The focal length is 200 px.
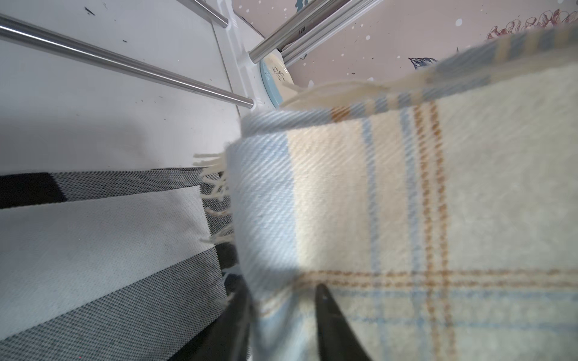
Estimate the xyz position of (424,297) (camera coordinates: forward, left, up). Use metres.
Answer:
(0.079, -0.055, -0.045)

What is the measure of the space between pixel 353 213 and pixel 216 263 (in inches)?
8.68

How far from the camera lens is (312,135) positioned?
0.081m

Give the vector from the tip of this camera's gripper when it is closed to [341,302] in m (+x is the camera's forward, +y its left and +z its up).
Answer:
(-0.010, -0.024, 0.001)

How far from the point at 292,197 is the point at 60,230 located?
0.611ft

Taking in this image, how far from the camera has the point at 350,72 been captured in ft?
2.269

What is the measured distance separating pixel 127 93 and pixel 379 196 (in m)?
0.278

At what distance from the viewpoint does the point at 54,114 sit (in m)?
0.172

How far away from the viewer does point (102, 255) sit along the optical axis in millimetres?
166

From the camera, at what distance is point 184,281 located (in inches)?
8.41

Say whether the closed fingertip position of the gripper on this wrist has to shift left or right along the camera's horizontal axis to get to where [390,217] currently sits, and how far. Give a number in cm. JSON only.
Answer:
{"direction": "right", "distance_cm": 4.2}

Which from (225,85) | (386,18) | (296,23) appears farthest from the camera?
(386,18)

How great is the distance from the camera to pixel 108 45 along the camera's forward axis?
0.226m

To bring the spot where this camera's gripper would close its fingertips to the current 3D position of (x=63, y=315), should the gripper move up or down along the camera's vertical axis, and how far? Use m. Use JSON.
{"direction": "down", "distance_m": 0.040}

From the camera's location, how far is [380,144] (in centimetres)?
8.1

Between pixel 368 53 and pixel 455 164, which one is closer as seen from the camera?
pixel 455 164

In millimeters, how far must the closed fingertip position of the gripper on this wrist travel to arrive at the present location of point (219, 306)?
187

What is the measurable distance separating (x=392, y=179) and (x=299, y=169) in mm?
37

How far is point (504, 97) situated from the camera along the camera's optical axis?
0.232 feet

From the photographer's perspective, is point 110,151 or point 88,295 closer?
point 88,295

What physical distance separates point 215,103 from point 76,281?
0.280m

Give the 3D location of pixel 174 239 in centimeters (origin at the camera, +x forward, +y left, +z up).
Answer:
(21.8, 11.9, -6.4)

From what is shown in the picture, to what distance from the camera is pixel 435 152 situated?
0.076 m

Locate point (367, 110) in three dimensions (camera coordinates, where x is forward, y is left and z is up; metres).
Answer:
(0.080, -0.032, 0.024)

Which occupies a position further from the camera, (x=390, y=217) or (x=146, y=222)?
(x=146, y=222)

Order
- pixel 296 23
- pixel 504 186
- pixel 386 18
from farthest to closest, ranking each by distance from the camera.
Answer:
pixel 386 18
pixel 296 23
pixel 504 186
